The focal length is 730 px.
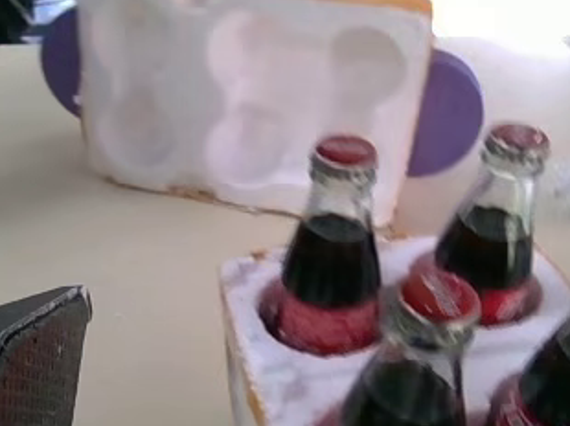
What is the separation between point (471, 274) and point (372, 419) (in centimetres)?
11.7

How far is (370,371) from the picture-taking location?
0.866ft

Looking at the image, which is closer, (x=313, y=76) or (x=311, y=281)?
(x=311, y=281)

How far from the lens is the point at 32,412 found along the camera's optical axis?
7.7cm

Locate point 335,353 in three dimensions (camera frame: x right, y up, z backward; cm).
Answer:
(2.4, -6.6, -33.9)

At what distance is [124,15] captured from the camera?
51.9 centimetres

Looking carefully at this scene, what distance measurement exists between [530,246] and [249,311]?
140mm

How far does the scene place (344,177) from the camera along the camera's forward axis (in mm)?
309

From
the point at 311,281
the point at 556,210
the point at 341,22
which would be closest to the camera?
the point at 311,281

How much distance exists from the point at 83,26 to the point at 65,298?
1.571ft

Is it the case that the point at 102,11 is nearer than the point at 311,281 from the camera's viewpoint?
No

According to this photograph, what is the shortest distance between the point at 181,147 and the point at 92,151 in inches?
3.07

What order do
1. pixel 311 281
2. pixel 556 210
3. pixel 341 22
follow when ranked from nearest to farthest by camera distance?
pixel 311 281
pixel 341 22
pixel 556 210

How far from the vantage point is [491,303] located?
35.3cm

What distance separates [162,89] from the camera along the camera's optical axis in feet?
1.779

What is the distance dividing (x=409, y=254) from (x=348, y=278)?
8.0 centimetres

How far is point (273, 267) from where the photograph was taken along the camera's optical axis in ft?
1.245

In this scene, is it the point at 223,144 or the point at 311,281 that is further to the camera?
the point at 223,144

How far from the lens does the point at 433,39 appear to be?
50.2 centimetres

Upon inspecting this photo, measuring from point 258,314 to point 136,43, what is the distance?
0.861 ft

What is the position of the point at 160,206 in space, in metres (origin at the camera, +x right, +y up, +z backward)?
(-0.101, 0.005, -0.591)

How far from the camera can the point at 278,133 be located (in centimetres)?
54.9

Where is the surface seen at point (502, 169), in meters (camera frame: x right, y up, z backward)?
(0.097, 0.019, -0.334)
